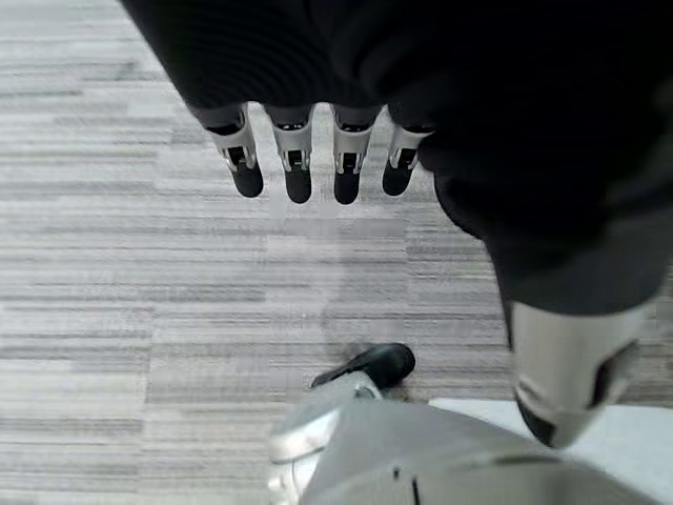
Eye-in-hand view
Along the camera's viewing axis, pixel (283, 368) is 22.1 inches out.
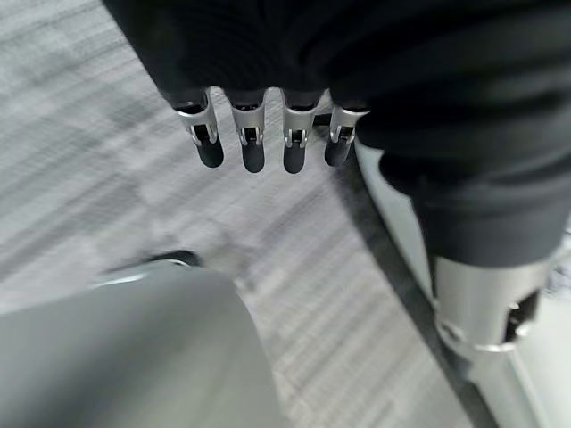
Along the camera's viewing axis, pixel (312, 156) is 25.3 inches out.
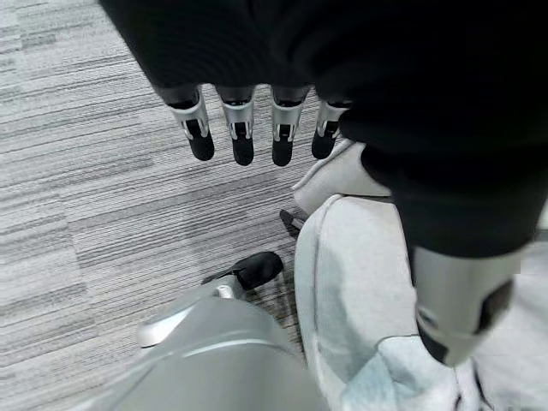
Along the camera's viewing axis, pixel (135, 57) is 3.2 inches out.
